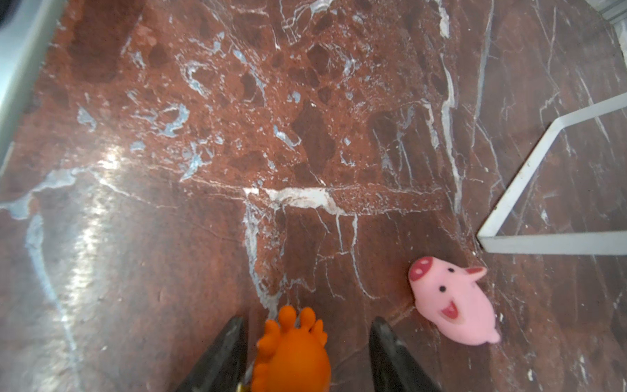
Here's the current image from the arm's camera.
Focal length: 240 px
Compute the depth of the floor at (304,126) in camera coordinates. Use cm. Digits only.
13.1

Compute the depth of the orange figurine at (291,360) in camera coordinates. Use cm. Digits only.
8.4

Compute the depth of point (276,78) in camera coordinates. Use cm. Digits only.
13.0

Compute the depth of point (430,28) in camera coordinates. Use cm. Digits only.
20.3

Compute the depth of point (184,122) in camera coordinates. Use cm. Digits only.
10.5

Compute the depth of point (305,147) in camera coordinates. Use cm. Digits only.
12.9

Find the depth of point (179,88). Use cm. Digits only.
10.7

